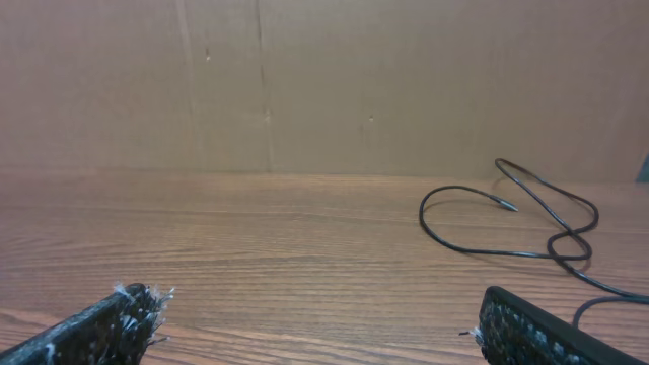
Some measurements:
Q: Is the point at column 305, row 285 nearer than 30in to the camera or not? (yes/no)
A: yes
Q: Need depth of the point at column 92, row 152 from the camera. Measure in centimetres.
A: 69.4cm
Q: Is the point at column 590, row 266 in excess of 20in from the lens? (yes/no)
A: no
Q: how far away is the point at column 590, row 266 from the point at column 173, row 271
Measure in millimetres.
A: 493mm
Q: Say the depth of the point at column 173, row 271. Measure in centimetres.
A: 39.2cm
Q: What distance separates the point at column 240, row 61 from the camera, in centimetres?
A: 58.0cm
